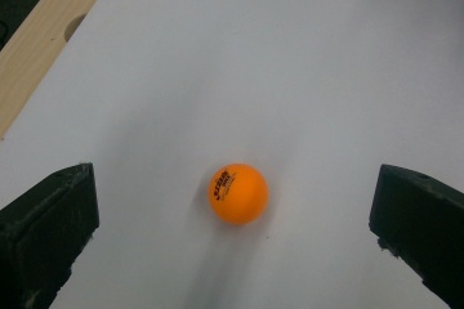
Tell me how wide the orange ball is. [millimetres] Roughly is fine.
39 mm

Looking at this photo, what's the depth of the orange ball? [millimetres] Roughly is fine.
176 mm

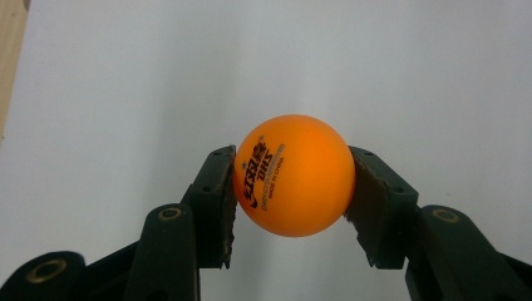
Looking at this photo, what's the depth of the orange ball? [millimetres] Roughly is fine.
70 mm

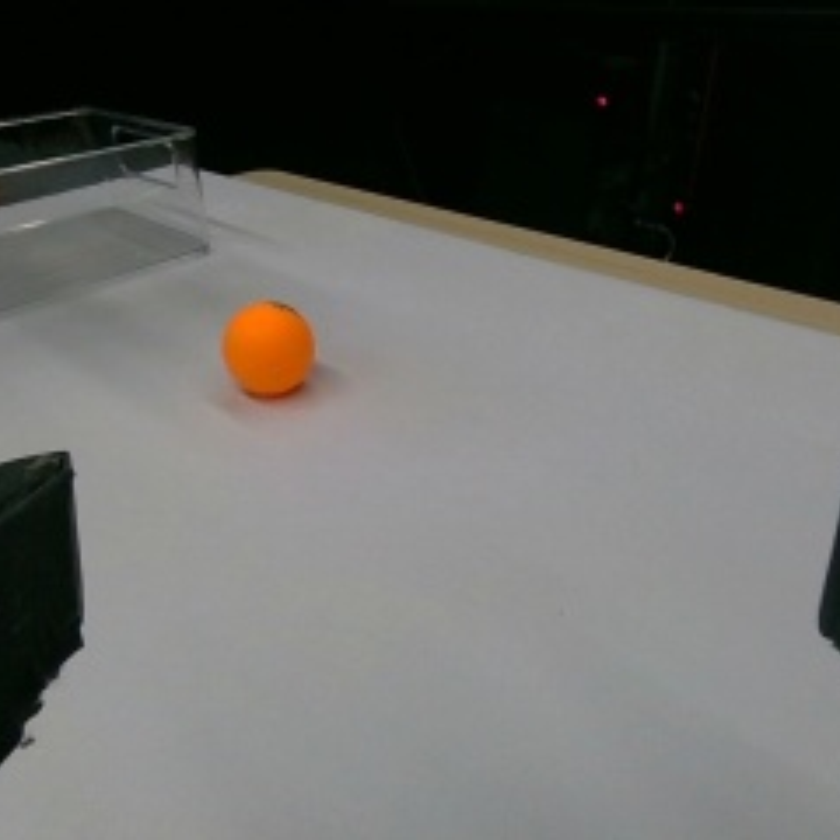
Looking at this photo, what's the depth of the orange ping-pong ball? [millimetres] Roughly is fine.
319 mm

